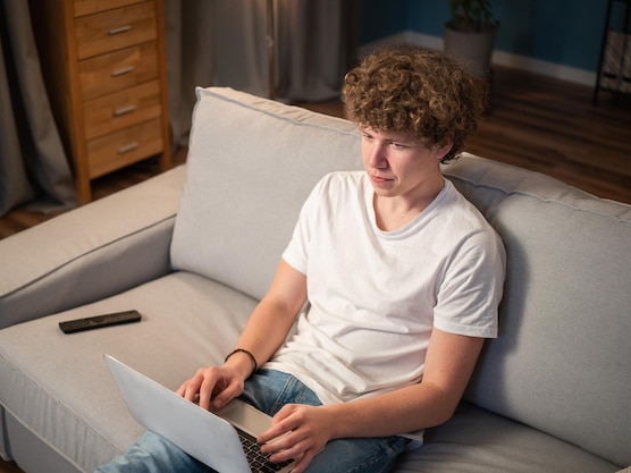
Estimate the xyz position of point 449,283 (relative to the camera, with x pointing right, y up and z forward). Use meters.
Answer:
(0.23, -0.08, 1.54)

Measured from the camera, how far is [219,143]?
2.09 m

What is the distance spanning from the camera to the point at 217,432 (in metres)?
1.30

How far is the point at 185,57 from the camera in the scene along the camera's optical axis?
392 centimetres

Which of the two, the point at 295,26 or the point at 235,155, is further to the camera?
the point at 295,26

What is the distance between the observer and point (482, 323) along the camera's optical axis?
1.54 meters

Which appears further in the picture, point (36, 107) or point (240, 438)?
point (36, 107)

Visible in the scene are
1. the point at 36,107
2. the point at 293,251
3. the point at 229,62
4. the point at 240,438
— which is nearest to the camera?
the point at 240,438

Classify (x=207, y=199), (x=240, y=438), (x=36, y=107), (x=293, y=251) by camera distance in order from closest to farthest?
(x=240, y=438), (x=293, y=251), (x=207, y=199), (x=36, y=107)

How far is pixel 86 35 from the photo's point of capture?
3152 millimetres

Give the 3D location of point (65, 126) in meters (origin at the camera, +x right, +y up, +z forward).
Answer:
(-0.92, 0.41, 3.31)

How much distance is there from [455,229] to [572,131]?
2.82m

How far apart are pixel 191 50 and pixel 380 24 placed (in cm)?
155

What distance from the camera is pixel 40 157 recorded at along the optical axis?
3.27 meters

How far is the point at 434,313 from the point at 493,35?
317cm

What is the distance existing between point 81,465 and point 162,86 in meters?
2.08

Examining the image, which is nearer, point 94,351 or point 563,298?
point 563,298

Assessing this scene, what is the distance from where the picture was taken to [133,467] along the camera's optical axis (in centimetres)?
146

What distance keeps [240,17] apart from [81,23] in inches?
49.2

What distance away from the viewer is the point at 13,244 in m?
2.08

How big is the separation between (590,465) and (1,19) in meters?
2.49

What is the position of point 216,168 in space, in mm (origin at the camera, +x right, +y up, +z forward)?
(-231, 158, 2089)

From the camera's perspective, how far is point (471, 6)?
473 cm
